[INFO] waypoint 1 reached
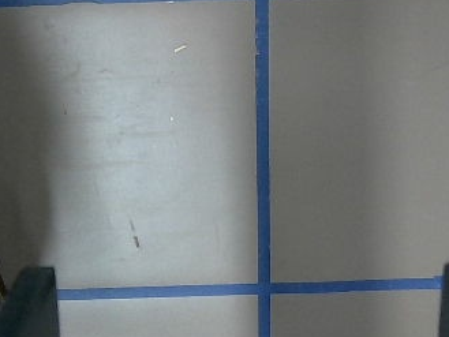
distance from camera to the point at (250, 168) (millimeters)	490
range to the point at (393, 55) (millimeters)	468
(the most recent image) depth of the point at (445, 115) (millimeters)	483
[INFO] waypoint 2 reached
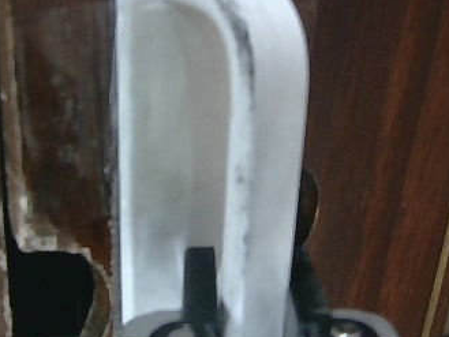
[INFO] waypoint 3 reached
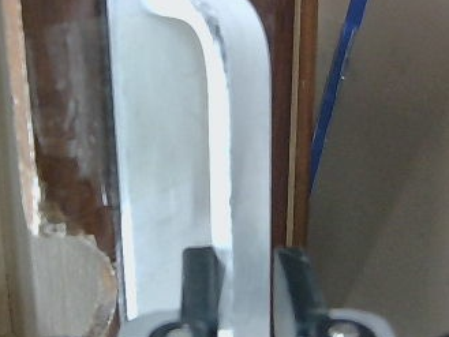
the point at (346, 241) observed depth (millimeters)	339
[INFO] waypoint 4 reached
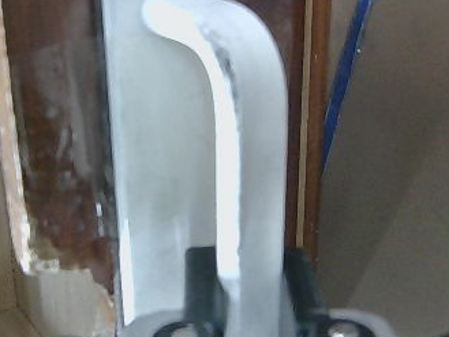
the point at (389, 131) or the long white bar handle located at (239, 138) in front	long white bar handle located at (239, 138)
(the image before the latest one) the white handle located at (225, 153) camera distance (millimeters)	140
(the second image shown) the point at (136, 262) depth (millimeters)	156
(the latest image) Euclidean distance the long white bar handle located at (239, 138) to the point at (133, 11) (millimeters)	34
